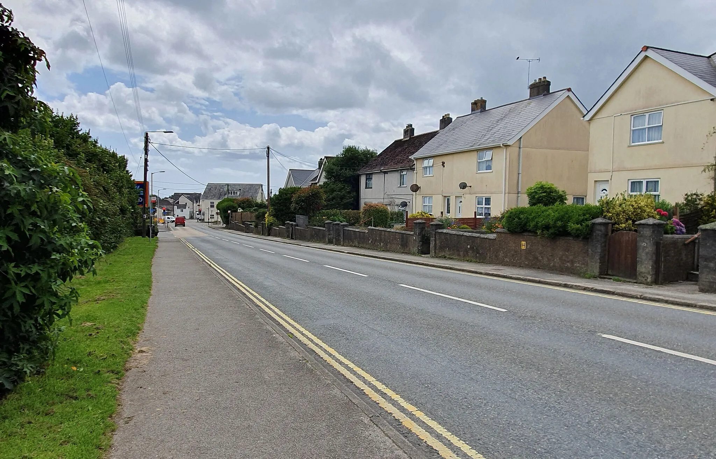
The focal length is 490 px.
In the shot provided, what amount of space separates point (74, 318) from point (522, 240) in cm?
1362

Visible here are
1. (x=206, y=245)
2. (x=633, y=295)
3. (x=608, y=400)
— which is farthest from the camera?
(x=206, y=245)

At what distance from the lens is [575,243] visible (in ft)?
48.6

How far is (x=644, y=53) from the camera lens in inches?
818

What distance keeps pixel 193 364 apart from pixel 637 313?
8132 millimetres

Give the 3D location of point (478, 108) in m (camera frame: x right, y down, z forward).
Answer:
(9.40, -9.47, 38.44)

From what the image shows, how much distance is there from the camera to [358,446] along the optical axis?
4117 millimetres

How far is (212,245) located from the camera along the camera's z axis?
33094 millimetres

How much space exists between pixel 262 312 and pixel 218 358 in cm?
315

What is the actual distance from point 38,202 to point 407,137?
48.3m

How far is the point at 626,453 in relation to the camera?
3.92 metres

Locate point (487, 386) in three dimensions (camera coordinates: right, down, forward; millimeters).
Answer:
(1445, 1739, 5477)

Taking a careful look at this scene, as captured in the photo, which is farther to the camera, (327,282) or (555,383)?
(327,282)

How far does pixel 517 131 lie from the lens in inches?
1185

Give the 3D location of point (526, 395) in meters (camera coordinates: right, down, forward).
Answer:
(1.77, 1.74, 5.18)

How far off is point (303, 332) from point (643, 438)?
520 cm

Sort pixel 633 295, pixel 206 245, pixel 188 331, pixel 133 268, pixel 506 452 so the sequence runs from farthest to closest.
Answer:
pixel 206 245 → pixel 133 268 → pixel 633 295 → pixel 188 331 → pixel 506 452

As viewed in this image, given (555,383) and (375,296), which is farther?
(375,296)

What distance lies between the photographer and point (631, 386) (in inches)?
212

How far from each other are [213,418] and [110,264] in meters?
14.9

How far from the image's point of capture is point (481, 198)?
3238cm

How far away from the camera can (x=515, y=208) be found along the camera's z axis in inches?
690
